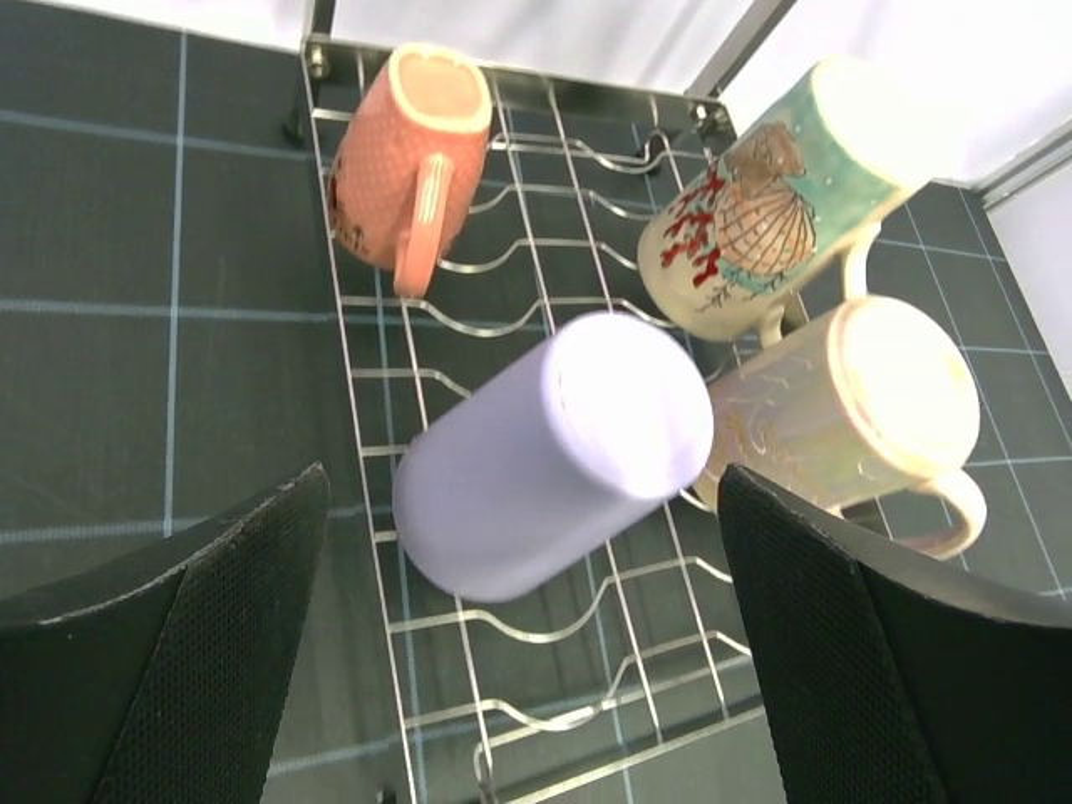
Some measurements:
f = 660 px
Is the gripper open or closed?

Open

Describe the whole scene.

Several mugs and a smooth lavender cup rest upside down on a metal wire rack. The rack stands on a dark surface marked with a grid of pale lines, with white panels behind it. Two dark gripper fingers reach in from the bottom corners.

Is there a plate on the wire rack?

No

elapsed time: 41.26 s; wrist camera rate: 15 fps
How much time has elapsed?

41.26 s

The lavender tumbler seen at (545, 453) or the pink mug seen at (411, 151): which one is nearer the camera? Format: JSON

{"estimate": "lavender tumbler"}

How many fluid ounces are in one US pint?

16 fluid ounces

Can I get the width of the pink mug seen at (411, 151) in inches? Format: JSON

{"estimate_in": 2.4}

